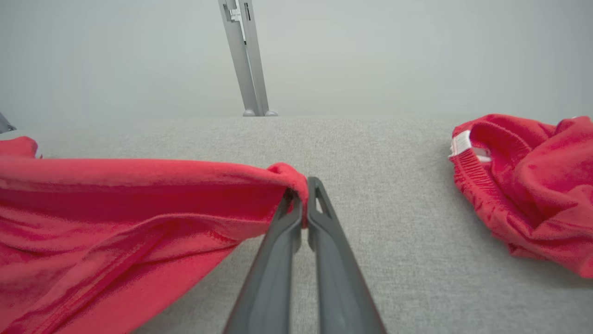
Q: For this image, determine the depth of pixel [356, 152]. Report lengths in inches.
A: About 10.4 inches from the camera.
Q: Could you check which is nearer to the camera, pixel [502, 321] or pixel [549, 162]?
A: pixel [502, 321]
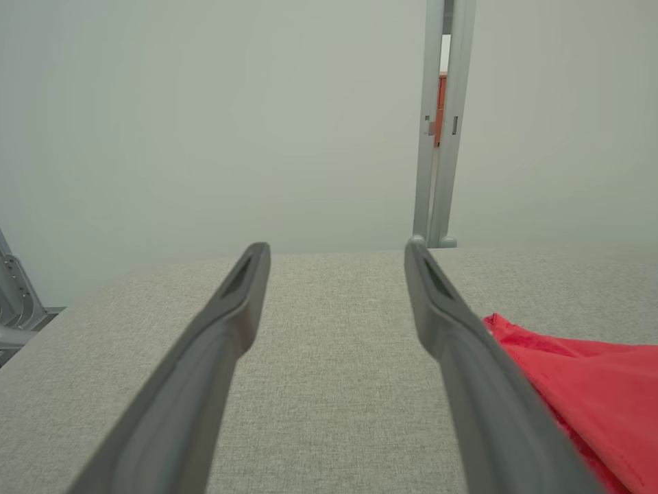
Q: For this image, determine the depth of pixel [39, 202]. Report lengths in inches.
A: About 29.2 inches from the camera.
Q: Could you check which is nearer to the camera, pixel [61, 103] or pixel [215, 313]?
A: pixel [215, 313]
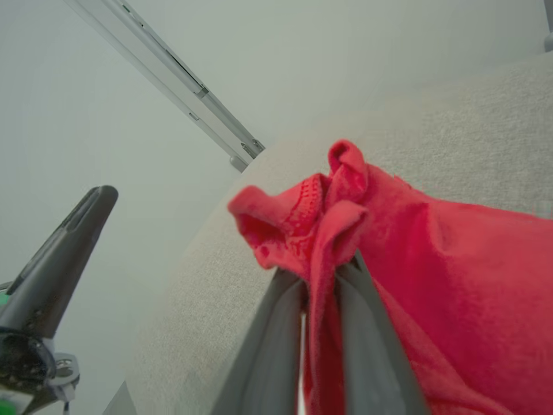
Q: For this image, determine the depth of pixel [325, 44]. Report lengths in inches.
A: About 26.6 inches from the camera.
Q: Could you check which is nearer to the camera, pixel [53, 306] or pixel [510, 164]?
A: pixel [53, 306]
